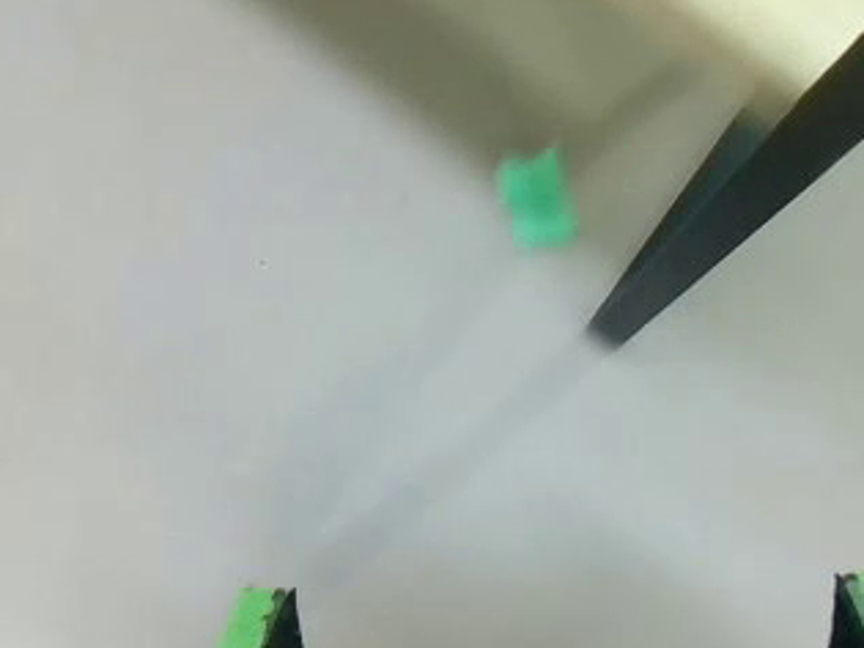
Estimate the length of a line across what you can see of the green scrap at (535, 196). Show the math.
Actual size ≈ 2.7 cm
Edge pixels: (527, 161), (548, 246)
Apparent size = √((548 − 527)² + (246 − 161)²) = 88 px
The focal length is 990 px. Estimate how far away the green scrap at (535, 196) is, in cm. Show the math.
Depth = focal length × actual size / apparent size = 990 × 2.7 / 88 = 30.4 cm
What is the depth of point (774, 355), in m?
0.304
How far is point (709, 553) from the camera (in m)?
0.290
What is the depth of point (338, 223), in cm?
29.5
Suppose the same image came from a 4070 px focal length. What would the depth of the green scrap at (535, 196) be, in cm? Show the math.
Depth = focal length × actual size / apparent size = 4070 × 2.7 / 88 = 124.9 cm
